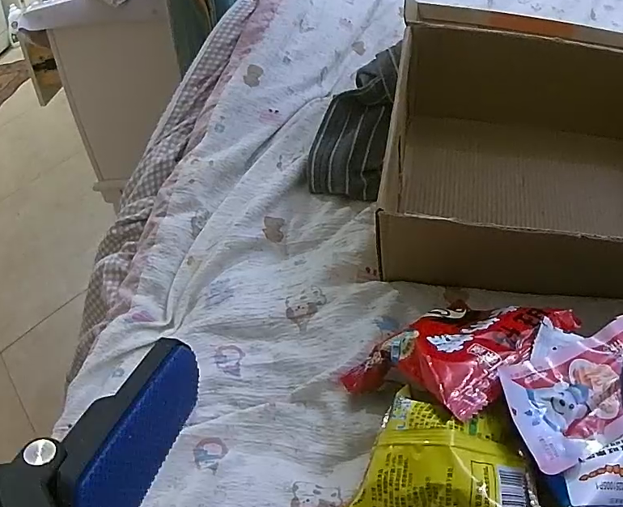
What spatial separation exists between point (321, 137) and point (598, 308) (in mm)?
272

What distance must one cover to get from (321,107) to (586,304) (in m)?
0.341

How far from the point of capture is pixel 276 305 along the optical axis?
347 millimetres

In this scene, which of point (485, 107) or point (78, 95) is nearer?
point (485, 107)

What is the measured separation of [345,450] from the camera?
274 mm

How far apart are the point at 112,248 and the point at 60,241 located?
32.24 inches

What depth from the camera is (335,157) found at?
1.386ft

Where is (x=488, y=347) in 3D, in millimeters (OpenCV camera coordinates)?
(87, 49, 238)

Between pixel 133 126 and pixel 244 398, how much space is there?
2.568ft

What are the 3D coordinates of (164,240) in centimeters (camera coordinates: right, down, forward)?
(-12.9, -1.0, 42.4)

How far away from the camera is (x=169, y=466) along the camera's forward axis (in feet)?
0.890

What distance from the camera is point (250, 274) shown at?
37.7cm

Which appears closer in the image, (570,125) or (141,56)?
(570,125)

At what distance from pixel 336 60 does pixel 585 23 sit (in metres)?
0.421

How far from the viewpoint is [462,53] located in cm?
37.0

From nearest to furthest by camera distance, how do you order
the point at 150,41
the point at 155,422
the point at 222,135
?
the point at 155,422
the point at 222,135
the point at 150,41

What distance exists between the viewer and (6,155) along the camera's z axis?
4.988 ft

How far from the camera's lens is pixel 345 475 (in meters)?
0.262

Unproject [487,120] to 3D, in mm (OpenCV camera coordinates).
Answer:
(161, -123, 430)

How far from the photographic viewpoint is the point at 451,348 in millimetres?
244

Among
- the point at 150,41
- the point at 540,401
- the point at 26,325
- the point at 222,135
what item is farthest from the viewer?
the point at 26,325

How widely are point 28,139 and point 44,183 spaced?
0.349 meters

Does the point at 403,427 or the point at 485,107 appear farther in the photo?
the point at 485,107
